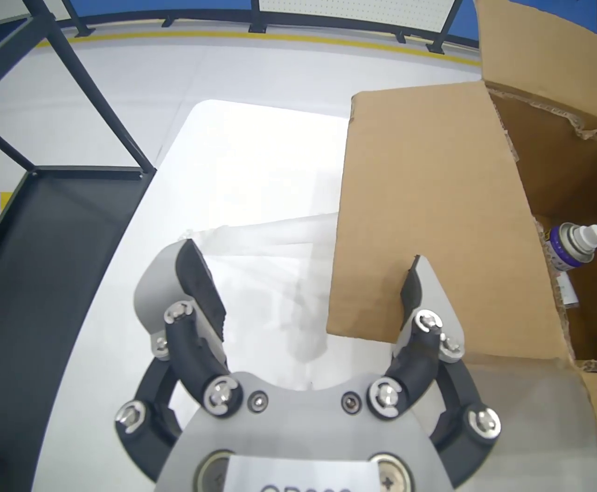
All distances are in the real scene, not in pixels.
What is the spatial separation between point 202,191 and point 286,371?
261 mm

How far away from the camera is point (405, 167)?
158 millimetres

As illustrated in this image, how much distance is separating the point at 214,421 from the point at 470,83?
29.4 cm

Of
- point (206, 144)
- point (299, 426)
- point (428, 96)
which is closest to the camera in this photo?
point (299, 426)

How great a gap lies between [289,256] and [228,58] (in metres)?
1.85

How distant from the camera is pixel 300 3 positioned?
4.937 ft

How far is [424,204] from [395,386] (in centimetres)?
12.0

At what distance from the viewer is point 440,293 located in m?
0.09

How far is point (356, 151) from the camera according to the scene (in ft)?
0.57

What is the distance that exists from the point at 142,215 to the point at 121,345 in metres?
0.17

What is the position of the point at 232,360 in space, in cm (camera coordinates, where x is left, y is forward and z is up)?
(7.4, 23.3, -12.2)

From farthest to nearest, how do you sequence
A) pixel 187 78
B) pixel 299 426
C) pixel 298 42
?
pixel 298 42, pixel 187 78, pixel 299 426

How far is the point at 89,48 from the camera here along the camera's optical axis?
1482 mm

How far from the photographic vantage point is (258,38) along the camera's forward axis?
161.2 centimetres

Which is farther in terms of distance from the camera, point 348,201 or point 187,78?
point 187,78

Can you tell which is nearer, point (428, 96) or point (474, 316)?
point (474, 316)

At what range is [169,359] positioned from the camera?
0.08 meters

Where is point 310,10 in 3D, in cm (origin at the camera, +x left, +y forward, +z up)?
(-5.6, 153.8, 175.2)

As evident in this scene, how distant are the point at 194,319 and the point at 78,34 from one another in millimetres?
2901

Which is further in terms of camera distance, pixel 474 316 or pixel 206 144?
pixel 206 144

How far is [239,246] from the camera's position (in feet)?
0.94

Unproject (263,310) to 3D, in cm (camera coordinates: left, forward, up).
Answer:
(4.5, 25.6, -7.5)

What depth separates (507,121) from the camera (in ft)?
0.67
